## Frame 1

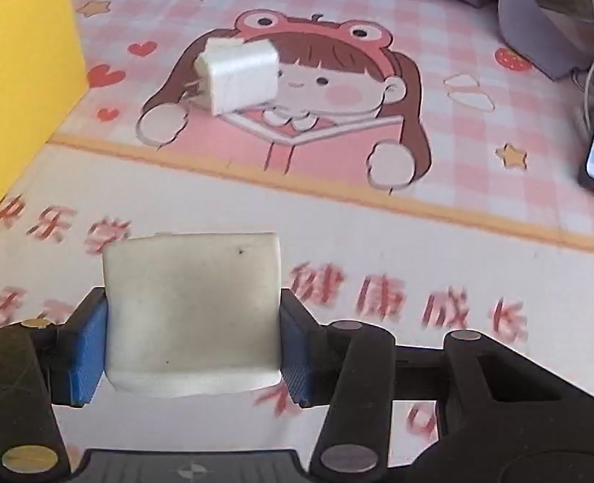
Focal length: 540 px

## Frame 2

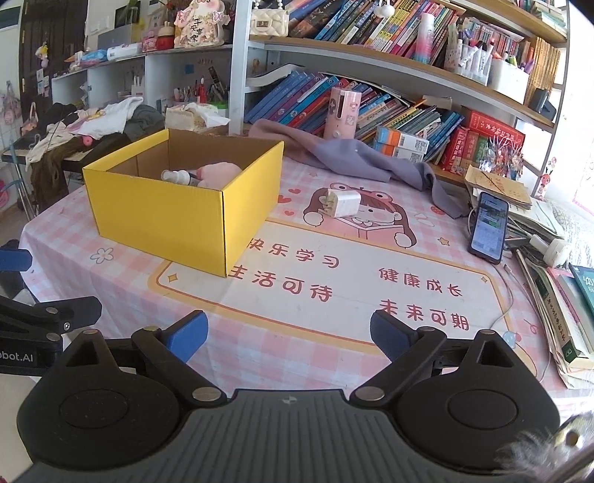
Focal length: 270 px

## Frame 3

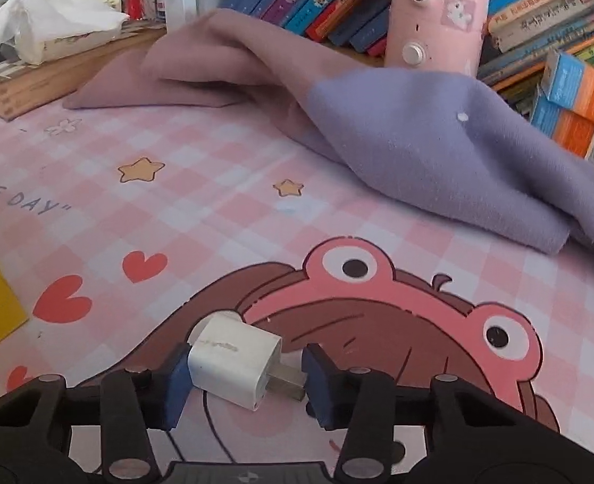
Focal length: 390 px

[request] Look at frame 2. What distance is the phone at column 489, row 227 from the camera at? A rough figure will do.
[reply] Around 45 cm
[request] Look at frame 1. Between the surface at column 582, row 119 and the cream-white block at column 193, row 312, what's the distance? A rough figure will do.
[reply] Around 41 cm
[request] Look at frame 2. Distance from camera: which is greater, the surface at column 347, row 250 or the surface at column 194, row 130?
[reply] The surface at column 194, row 130
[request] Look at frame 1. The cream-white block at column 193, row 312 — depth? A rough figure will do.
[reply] Around 13 cm
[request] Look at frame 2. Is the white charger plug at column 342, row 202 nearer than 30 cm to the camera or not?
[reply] No
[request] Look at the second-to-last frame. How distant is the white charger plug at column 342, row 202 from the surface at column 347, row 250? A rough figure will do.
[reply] Around 10 cm
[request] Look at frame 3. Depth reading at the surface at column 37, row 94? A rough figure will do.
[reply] Around 37 cm
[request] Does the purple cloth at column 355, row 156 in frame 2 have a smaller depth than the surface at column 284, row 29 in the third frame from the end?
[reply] No
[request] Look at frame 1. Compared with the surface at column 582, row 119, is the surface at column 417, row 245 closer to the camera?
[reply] Yes
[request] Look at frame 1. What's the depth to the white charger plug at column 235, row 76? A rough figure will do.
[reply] Around 35 cm
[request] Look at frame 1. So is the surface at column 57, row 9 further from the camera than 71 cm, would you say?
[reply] No
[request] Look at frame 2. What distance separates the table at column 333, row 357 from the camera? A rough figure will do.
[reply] Around 27 cm
